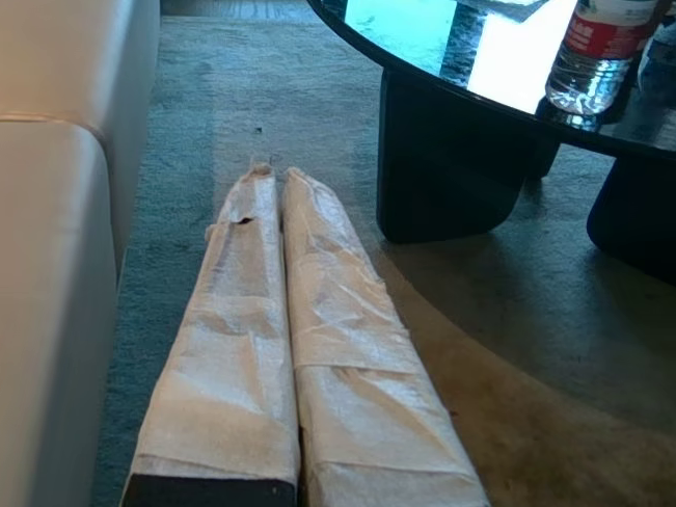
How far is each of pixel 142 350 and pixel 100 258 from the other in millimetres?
381

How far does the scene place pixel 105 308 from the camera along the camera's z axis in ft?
2.186

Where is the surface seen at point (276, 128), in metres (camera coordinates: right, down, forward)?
(-0.141, -0.279, 1.495)

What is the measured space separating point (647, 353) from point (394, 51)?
64.8cm

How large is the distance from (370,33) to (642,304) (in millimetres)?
690

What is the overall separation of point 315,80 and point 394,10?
2.636 ft

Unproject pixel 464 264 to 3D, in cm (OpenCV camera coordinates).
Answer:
(21.1, 1.8, 123.5)

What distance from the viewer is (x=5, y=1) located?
81.2 centimetres

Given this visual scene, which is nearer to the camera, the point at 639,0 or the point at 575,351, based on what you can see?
the point at 639,0

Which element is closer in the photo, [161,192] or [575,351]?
[575,351]

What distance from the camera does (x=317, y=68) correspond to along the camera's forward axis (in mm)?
1734

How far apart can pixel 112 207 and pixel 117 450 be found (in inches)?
13.41

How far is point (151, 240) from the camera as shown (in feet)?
3.818

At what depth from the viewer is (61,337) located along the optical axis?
1.519 ft

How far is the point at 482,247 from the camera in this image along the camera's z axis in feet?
4.182

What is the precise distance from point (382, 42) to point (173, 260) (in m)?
0.530

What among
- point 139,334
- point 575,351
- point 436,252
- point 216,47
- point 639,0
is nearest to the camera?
point 639,0

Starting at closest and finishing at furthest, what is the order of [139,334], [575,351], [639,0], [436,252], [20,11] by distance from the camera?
[639,0] < [20,11] < [139,334] < [575,351] < [436,252]

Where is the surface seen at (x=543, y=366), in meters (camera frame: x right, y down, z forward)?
(0.298, 0.168, 1.088)

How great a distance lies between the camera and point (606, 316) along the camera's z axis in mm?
1188

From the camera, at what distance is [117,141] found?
2.420ft

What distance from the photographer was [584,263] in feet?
4.190
